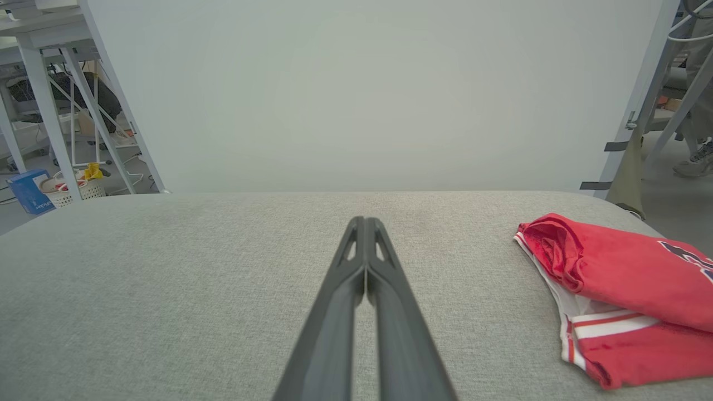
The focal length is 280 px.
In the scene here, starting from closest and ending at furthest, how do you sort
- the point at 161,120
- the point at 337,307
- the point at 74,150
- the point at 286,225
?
the point at 337,307
the point at 286,225
the point at 161,120
the point at 74,150

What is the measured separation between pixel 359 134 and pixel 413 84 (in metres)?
0.16

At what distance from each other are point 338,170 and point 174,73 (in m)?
0.47

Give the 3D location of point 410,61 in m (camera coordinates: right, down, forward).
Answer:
(0.116, -0.280, 0.556)

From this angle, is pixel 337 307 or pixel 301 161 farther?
pixel 301 161

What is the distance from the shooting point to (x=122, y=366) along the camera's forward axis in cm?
22.1

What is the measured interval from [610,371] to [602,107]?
56.8 cm

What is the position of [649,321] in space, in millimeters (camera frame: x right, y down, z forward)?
(237, 99, 205)

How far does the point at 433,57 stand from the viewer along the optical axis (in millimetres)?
545

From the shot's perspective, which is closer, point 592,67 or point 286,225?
point 286,225

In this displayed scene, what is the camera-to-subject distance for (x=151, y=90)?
2.274ft

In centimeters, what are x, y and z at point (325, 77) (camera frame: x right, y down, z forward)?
(-6.3, -26.7, 60.1)

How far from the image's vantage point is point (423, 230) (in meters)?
0.36

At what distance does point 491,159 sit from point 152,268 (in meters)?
0.66

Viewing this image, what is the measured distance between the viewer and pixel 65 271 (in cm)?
33.1

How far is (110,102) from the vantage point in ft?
6.95

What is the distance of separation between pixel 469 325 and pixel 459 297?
30 millimetres

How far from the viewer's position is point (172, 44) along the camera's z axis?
2.049ft

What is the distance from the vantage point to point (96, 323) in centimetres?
25.9

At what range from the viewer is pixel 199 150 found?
759 millimetres

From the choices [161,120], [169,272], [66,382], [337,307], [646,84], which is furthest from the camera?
[161,120]

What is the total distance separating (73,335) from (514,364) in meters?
0.39

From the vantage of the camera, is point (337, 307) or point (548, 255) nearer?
point (337, 307)
